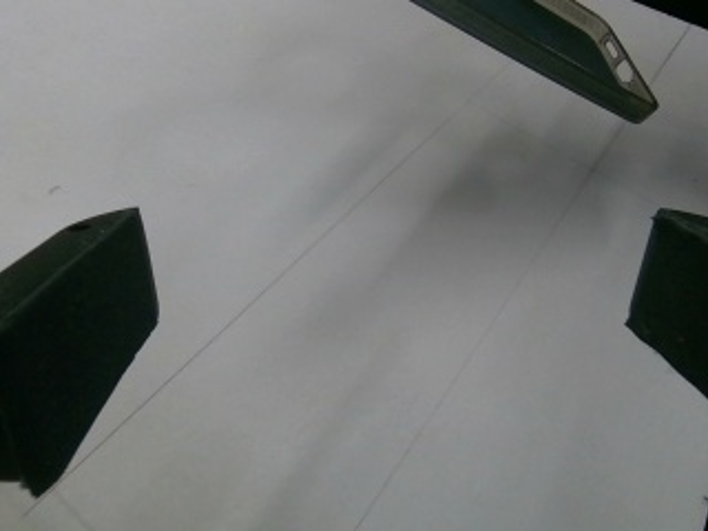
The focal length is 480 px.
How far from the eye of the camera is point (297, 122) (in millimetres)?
291

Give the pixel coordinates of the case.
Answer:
[547, 43]

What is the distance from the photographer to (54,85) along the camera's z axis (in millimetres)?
286

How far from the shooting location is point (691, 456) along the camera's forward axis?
0.658ft

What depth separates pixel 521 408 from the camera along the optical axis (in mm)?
205

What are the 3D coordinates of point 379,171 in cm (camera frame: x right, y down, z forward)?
(1.5, -5.4, 27.6)

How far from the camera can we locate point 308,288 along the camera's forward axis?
227 millimetres

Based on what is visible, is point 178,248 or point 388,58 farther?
point 388,58

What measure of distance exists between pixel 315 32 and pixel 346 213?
0.562ft

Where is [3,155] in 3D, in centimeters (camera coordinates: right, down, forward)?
(-18.2, -5.7, 25.1)

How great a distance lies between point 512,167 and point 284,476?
216 millimetres

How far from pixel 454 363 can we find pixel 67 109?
0.837 ft

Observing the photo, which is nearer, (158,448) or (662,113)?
(158,448)

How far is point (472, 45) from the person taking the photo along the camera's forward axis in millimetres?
362

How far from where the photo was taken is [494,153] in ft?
0.969

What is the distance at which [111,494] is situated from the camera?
170 mm

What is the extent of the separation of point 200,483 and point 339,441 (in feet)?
0.174

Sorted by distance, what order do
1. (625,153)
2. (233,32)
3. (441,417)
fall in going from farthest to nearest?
(233,32)
(625,153)
(441,417)
